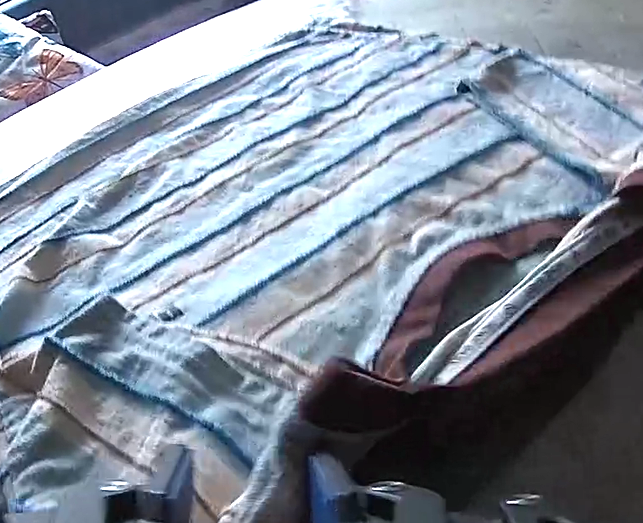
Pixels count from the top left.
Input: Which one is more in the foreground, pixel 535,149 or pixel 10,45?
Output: Pixel 535,149
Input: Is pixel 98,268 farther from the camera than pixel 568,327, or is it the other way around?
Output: Pixel 98,268
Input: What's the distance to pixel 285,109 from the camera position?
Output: 41.7 centimetres
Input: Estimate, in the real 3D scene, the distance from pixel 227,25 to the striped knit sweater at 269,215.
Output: 43.8 centimetres
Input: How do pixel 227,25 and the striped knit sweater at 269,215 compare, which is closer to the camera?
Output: The striped knit sweater at 269,215
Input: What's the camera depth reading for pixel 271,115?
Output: 41.8 centimetres
